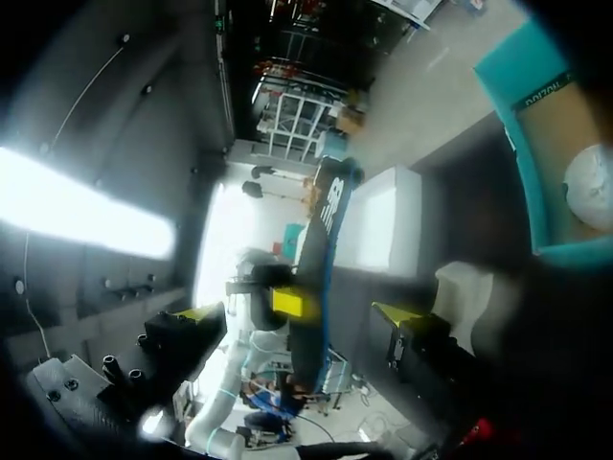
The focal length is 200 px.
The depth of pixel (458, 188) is 35.2 cm.
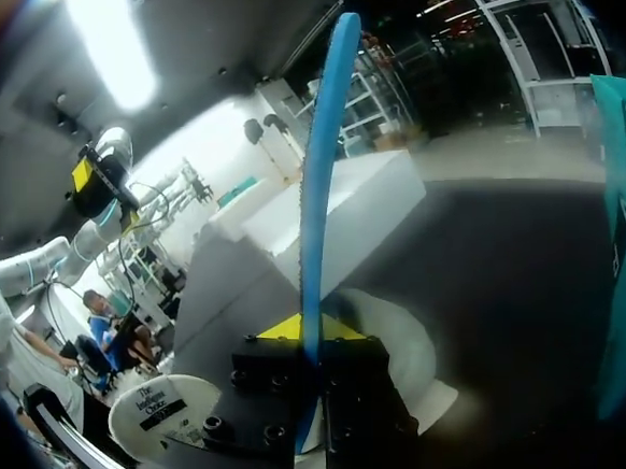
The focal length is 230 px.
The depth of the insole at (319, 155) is 6.8 cm.
